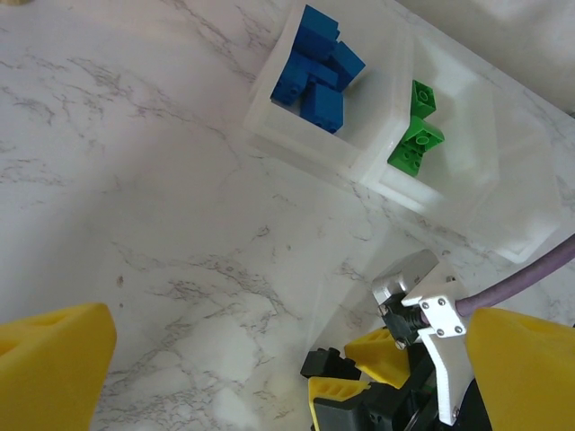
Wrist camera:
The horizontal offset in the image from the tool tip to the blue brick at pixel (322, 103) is 3 cm to the right.
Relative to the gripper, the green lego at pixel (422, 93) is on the right.
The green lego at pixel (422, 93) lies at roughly 41 cm from the camera.
